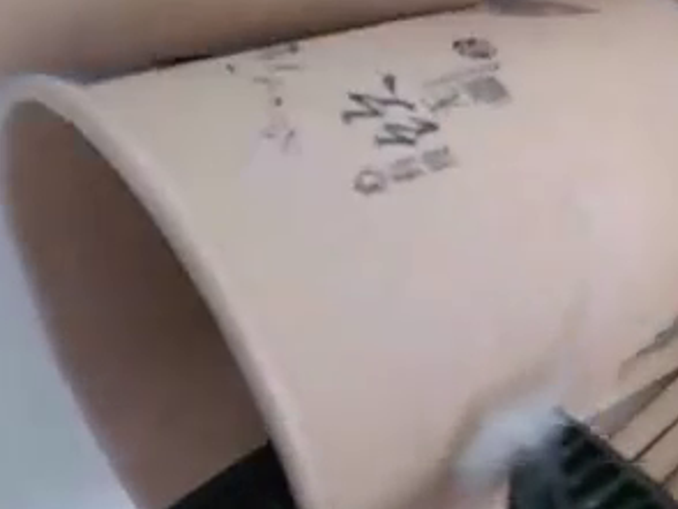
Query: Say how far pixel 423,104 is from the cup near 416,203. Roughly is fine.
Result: Close to 13 mm.
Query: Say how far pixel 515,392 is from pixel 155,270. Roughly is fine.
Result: Close to 63 mm.
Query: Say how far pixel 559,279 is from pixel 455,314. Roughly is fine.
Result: Close to 17 mm.
